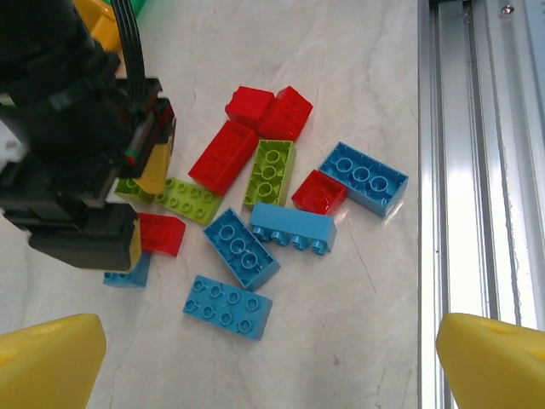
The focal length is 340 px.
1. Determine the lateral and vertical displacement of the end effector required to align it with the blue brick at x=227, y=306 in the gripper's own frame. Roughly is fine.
31 millimetres left; 108 millimetres down
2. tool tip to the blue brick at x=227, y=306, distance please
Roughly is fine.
170 millimetres
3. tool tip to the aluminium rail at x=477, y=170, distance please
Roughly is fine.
245 millimetres
